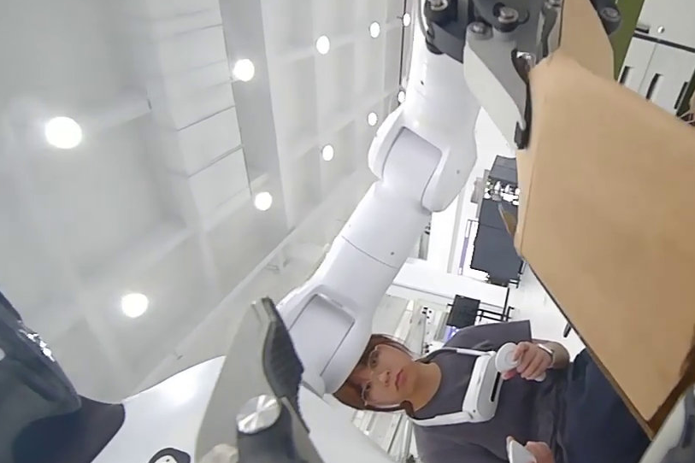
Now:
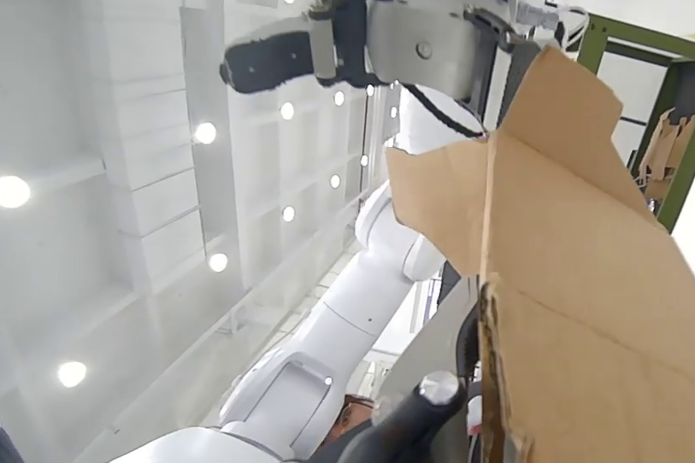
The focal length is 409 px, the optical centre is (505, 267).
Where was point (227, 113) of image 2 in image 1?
[264, 48]
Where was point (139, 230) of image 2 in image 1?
[188, 168]
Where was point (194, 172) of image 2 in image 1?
[235, 111]
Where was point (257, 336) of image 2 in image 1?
[303, 272]
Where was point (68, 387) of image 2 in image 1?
[132, 317]
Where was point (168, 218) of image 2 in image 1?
[214, 156]
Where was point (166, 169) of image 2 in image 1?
[208, 107]
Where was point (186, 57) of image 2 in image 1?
out of view
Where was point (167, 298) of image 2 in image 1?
[218, 234]
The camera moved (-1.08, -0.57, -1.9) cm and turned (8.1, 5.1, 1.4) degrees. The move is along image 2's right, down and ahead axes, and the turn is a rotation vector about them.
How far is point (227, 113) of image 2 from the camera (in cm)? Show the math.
Match in image 1: (264, 48)
Lens distortion: too large to triangulate
Depth by eye ≈ 492.0 cm
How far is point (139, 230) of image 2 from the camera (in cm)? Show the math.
Match in image 1: (188, 168)
Lens distortion: too large to triangulate
Depth by eye ≈ 406.0 cm
